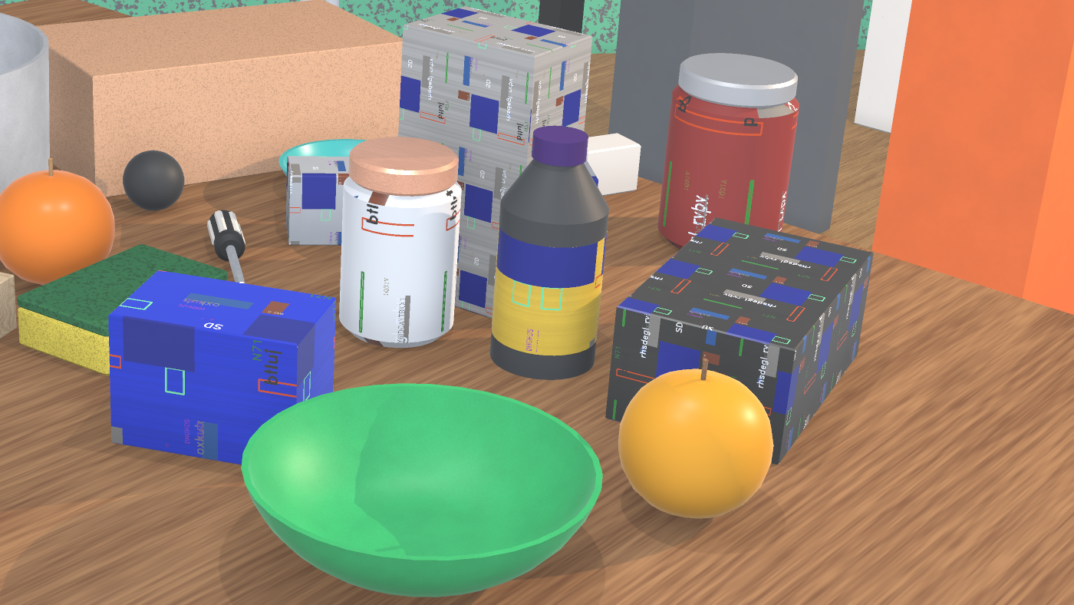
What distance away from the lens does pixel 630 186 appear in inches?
50.10

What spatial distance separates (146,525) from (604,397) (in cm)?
27.1

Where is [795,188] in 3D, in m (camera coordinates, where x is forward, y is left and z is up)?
(3.144, -0.460, 0.203)

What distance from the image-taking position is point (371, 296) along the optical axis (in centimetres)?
98.9

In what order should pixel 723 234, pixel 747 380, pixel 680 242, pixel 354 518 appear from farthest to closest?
pixel 680 242 > pixel 723 234 > pixel 747 380 > pixel 354 518

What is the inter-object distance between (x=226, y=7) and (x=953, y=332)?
298.7 cm

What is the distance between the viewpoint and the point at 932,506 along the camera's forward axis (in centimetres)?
88.3

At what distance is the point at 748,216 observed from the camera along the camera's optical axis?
1.150m

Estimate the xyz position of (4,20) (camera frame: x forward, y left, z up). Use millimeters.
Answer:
(1157, 349, 185)

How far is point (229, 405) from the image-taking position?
857 millimetres

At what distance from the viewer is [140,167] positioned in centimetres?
114.9

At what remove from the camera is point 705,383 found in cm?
83.5

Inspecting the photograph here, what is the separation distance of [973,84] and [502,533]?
4.623ft

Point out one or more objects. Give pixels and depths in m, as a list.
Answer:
- bowl [421, 486]: 0.850 m
- screwdriver [228, 240]: 1.092 m

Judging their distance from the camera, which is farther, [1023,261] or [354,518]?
[1023,261]

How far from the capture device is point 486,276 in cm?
104.4

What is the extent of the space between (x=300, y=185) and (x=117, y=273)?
159 millimetres

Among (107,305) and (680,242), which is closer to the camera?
(107,305)
